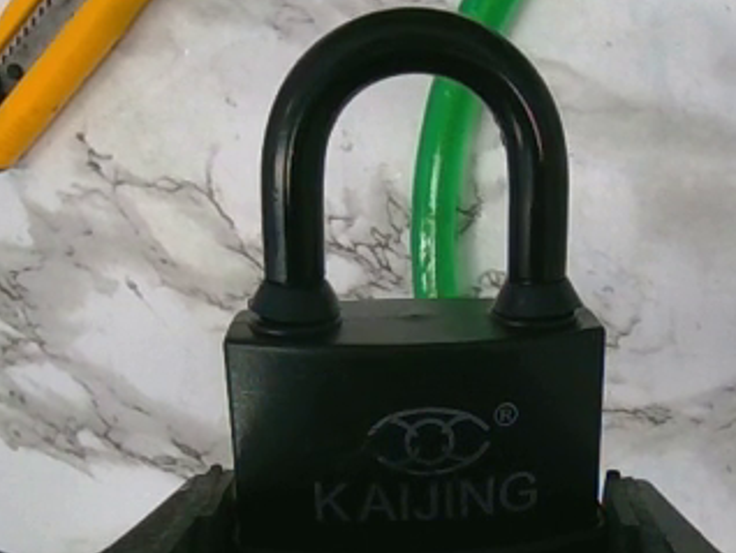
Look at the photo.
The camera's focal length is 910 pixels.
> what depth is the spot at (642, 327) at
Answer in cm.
Depth: 25.2 centimeters.
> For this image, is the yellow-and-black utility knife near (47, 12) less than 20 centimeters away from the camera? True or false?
false
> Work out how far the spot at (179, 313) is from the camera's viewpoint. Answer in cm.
Estimated at 33.7 centimeters.
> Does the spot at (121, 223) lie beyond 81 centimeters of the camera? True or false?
false
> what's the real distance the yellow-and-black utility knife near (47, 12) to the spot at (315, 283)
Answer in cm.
Looks like 21.1 centimeters.
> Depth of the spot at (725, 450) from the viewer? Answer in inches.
I'd estimate 9.9 inches.
